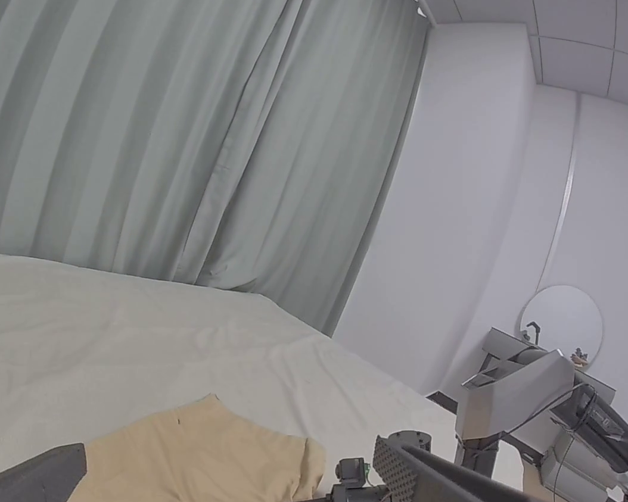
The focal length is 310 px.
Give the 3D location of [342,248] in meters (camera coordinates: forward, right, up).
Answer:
(2.186, 0.195, 0.022)

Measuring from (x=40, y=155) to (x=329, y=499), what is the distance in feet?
3.962

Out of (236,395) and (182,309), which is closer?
(236,395)

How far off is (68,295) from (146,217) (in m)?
0.561

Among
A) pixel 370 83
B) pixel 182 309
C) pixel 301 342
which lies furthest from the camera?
pixel 370 83

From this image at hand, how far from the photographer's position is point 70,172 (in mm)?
853

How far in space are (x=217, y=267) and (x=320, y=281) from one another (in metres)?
0.854

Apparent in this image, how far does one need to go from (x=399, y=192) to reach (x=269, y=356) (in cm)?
181.9

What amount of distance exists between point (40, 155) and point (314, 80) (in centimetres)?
133.0

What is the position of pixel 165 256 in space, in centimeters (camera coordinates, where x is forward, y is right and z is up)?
(127.3, -65.6, -1.6)

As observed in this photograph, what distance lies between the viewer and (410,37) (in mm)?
2167

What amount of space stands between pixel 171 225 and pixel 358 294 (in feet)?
4.977

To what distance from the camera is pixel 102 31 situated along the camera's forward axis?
0.794 meters

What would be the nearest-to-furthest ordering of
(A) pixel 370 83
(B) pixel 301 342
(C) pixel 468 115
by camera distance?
(B) pixel 301 342 → (A) pixel 370 83 → (C) pixel 468 115

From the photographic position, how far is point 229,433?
0.442m

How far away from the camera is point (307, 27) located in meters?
1.445

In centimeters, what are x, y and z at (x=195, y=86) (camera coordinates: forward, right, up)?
(114.1, -44.6, 69.1)

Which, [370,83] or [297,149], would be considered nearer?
[297,149]

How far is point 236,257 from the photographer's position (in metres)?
1.523

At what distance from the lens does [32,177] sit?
0.746 metres

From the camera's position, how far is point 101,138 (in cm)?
90.3

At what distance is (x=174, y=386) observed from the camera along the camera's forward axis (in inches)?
20.03
